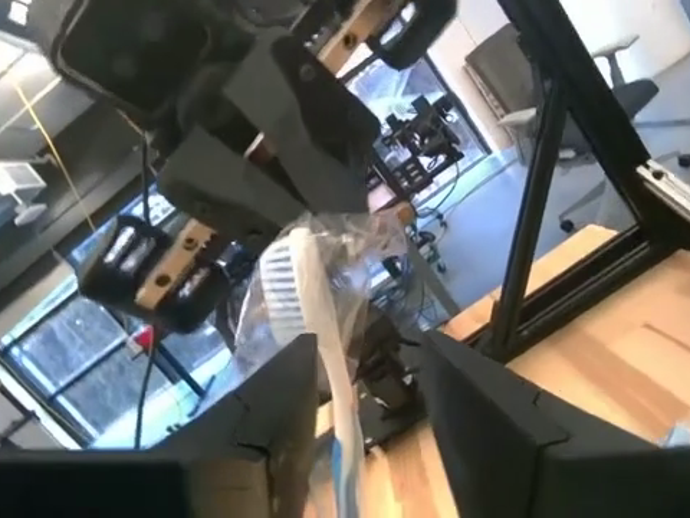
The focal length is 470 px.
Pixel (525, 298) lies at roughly 58.9 cm from the camera.
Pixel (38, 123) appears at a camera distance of 394.5 cm.
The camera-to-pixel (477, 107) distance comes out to 382.4 cm.
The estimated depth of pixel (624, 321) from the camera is 48.2 cm.
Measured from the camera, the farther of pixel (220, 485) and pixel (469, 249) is pixel (469, 249).
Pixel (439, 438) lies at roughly 9.5 cm from the camera.
